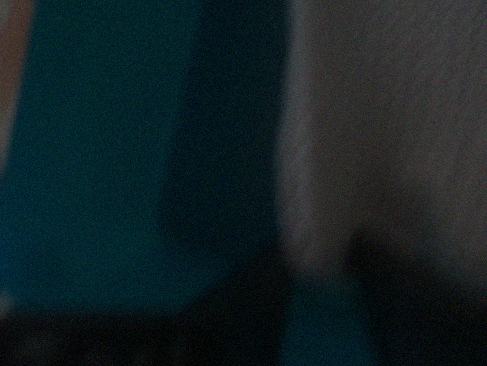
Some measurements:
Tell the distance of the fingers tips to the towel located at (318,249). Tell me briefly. 1.4 centimetres from the fingertips.
